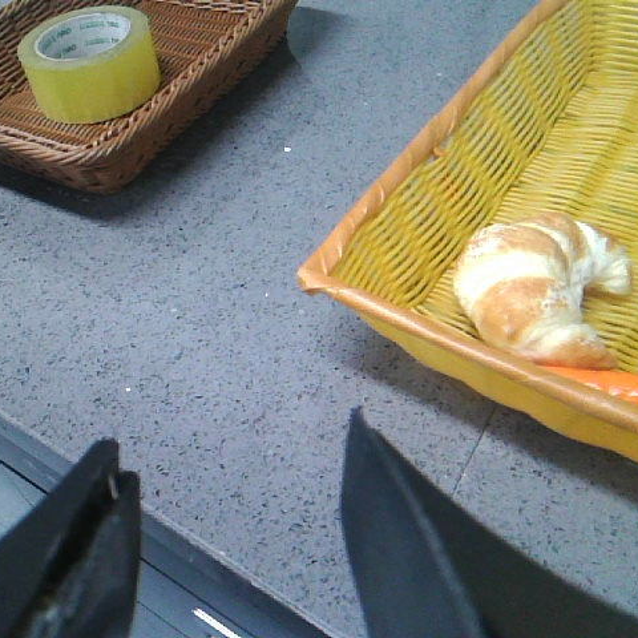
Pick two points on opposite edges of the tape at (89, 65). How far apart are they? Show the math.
Actual span ≈ 10.5 cm
Opposite edges: (28, 80), (153, 49)
Span in the image = √((153 − 28)² + (80 − 49)²) = 129 px
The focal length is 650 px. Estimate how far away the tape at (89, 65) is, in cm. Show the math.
Depth = focal length × actual span ÷ span in the image = 650 × 10.5 ÷ 129 = 52.9 cm
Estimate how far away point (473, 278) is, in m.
0.333
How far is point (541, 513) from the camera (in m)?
0.299
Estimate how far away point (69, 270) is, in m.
0.449
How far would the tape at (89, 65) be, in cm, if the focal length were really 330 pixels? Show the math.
Depth = focal length × actual span ÷ span in the image = 330 × 10.5 ÷ 129 = 26.9 cm
